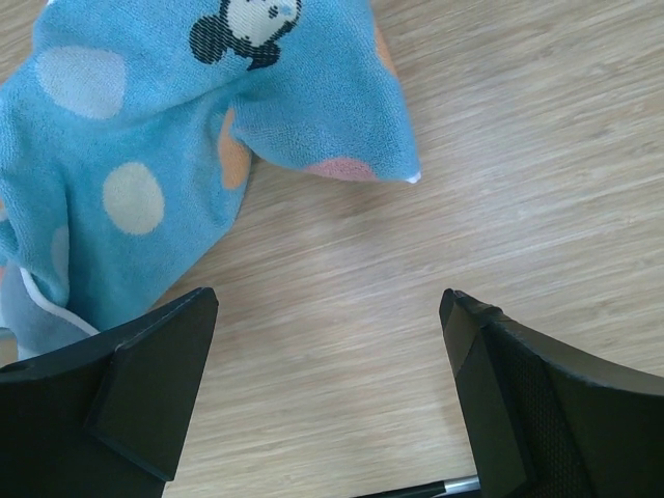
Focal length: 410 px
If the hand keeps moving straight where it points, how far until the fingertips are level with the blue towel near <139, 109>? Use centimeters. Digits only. 12.2
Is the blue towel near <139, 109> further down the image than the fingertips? no
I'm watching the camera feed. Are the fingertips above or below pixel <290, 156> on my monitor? below
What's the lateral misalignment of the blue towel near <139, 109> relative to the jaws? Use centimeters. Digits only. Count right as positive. -10.6
